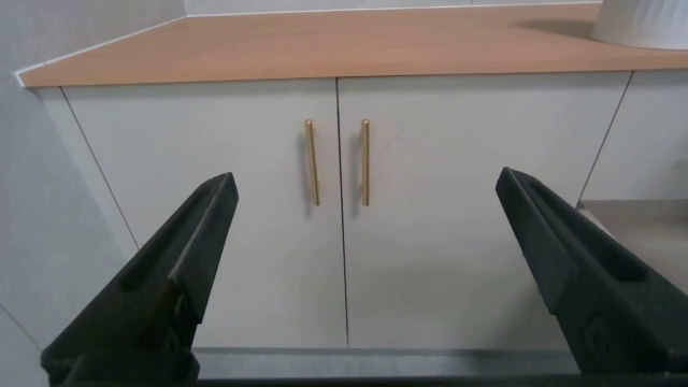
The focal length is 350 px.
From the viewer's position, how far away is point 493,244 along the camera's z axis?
67.0 cm

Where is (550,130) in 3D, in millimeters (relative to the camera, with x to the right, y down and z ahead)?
(318, -102, 534)

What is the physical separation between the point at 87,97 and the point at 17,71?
0.096 metres

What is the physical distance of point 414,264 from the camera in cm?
70.4

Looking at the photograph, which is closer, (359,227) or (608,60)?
(608,60)

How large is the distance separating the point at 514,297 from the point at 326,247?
42.7 cm

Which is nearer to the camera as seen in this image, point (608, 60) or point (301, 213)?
point (608, 60)

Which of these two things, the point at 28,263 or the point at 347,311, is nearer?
the point at 28,263

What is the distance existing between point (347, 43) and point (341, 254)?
1.268 ft

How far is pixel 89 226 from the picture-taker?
2.031ft

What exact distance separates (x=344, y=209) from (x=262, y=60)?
277 millimetres

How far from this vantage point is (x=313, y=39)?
637 millimetres

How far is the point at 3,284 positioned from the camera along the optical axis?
489mm

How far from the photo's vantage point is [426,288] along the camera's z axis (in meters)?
0.745

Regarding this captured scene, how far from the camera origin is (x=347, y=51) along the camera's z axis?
1.779 ft

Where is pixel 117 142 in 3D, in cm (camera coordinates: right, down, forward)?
(-36.7, -8.9, 56.1)

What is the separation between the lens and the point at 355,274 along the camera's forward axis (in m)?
0.723
